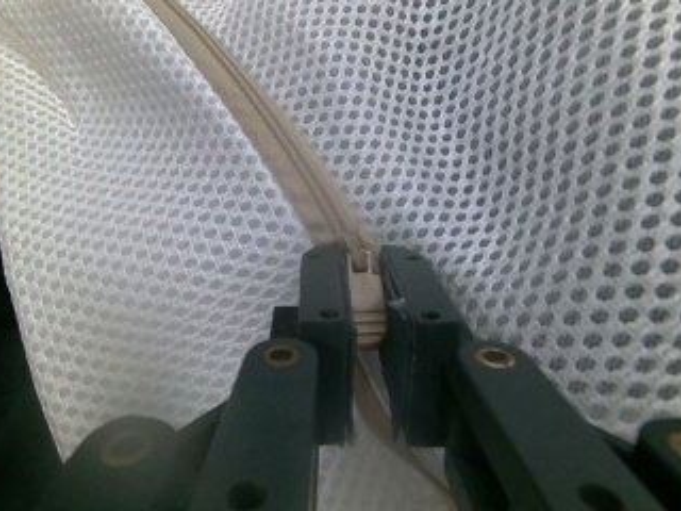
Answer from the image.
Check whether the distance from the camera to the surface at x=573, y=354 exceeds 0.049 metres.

Yes.

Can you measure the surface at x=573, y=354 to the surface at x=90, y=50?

0.160 metres.

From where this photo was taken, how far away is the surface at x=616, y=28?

0.091 metres.

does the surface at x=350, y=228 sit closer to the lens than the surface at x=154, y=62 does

Yes.

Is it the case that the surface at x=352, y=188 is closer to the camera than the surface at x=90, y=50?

Yes.

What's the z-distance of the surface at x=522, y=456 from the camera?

0.051 metres.

